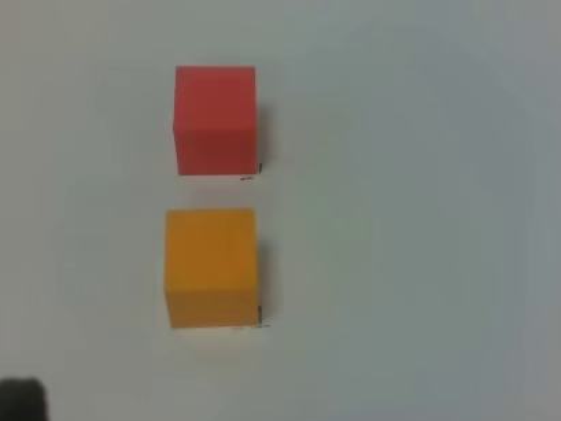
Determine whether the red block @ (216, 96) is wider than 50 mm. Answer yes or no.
No.
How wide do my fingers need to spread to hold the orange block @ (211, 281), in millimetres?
40
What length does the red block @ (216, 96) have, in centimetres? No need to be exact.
6
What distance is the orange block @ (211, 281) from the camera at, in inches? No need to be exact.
14
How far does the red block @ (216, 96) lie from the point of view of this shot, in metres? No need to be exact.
0.42
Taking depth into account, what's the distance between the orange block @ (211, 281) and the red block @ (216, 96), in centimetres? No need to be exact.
11
